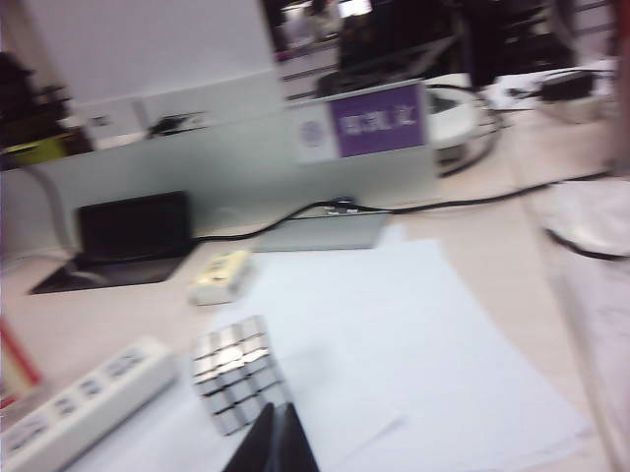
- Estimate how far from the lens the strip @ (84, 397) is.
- 39.1 cm.
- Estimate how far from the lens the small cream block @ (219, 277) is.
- 53.6 cm.
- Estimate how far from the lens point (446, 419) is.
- 32.1 cm.
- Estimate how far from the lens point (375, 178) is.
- 64.1 cm.
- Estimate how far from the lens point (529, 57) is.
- 304.1 cm.
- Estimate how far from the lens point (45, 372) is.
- 50.4 cm.
